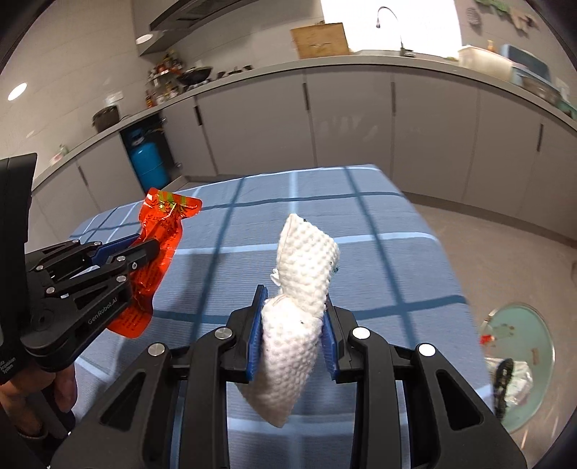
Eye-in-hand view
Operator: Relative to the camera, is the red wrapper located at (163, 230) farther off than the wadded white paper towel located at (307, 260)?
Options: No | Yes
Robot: Yes
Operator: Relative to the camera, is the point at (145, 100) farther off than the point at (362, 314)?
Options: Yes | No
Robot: Yes
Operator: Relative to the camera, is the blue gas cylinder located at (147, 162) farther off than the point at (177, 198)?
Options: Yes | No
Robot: Yes
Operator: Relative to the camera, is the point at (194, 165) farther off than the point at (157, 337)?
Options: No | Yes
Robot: Yes
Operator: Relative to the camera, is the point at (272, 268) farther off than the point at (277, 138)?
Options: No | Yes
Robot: No
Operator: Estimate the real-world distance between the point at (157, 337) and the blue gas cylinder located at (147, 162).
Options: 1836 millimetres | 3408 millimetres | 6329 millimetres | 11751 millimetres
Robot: 1836 millimetres
